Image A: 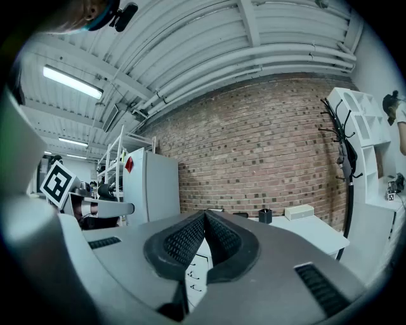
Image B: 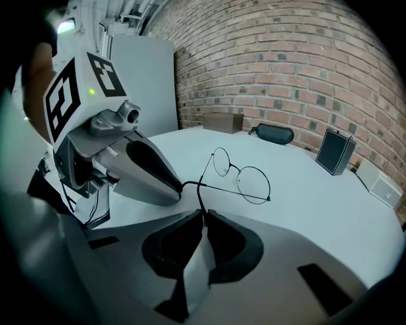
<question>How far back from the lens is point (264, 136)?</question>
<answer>approx. 15 inches</answer>
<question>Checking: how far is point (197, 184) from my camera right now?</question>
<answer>approx. 7 inches</answer>
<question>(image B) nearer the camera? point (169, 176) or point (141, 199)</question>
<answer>point (141, 199)</answer>
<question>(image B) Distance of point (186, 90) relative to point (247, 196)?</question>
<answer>approx. 35 inches</answer>
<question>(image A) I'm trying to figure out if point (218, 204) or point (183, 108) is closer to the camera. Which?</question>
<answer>point (218, 204)</answer>
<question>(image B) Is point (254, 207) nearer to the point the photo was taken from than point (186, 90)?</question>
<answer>yes</answer>
